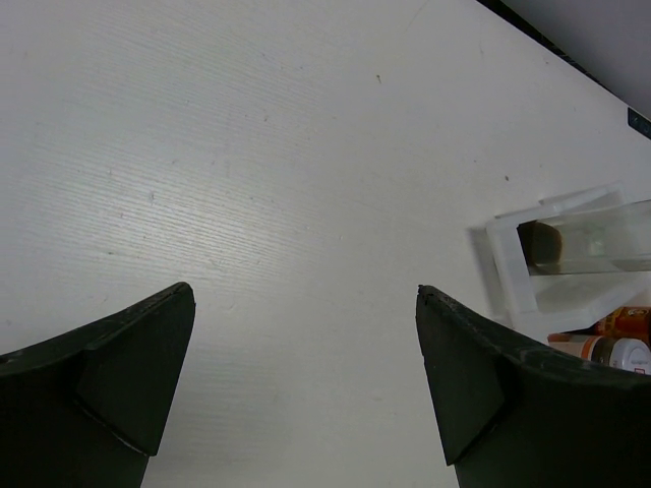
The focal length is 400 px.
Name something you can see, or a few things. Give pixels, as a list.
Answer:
- glass bottle [599, 239]

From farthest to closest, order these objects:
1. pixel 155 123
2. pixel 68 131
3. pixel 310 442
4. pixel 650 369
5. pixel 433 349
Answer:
pixel 650 369 > pixel 310 442 > pixel 155 123 > pixel 68 131 > pixel 433 349

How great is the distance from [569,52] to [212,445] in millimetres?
708

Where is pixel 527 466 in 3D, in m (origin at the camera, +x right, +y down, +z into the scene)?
(0.039, 0.040, 0.073)

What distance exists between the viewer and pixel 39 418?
68 mm

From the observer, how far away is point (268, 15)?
36.3cm

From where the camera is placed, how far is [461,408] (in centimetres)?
10.2

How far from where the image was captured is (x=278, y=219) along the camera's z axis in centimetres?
34.7

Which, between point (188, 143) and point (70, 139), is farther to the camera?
point (188, 143)

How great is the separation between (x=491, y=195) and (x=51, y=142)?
0.439 metres

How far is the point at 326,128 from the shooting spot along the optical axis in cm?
37.8

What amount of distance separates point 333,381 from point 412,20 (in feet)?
1.294

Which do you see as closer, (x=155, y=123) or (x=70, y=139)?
(x=70, y=139)

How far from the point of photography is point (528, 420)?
2.74 inches

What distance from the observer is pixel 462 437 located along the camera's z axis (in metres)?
0.101

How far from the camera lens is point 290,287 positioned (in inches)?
13.61

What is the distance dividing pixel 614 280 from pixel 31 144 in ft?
1.909

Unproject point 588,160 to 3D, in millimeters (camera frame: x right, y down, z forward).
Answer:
(392, -127, 573)
